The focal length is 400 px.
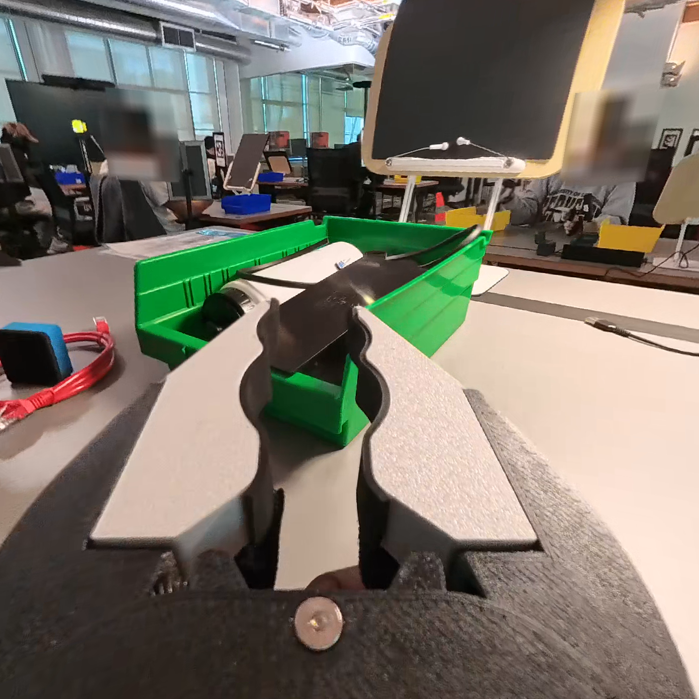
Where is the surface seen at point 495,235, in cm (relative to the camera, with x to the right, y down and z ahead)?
(73.0, -58.7, 212.8)

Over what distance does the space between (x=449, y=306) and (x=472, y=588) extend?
0.340 metres

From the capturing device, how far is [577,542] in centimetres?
6.9

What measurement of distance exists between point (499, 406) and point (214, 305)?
9.84 inches

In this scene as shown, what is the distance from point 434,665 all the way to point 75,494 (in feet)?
0.200

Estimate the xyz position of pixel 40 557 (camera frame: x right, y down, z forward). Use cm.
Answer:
(-4.7, 3.1, 5.7)

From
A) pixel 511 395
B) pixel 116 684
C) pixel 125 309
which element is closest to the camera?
pixel 116 684

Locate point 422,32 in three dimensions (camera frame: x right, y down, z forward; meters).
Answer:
(0.108, -0.490, 0.630)

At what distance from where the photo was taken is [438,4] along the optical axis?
61.8cm

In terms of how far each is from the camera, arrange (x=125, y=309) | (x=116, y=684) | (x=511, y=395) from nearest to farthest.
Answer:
1. (x=116, y=684)
2. (x=511, y=395)
3. (x=125, y=309)

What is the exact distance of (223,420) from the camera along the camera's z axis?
83 millimetres

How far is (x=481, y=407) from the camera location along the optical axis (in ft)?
0.309

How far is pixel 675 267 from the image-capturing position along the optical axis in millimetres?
1531

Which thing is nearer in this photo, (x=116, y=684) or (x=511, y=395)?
(x=116, y=684)

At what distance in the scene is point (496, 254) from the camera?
1.735m

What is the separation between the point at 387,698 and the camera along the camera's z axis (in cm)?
4.6

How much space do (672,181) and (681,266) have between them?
11.63 inches

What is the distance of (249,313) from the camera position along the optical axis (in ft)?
0.398

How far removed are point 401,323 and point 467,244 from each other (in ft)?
0.469

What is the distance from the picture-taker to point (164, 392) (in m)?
0.089

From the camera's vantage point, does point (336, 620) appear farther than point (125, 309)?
No
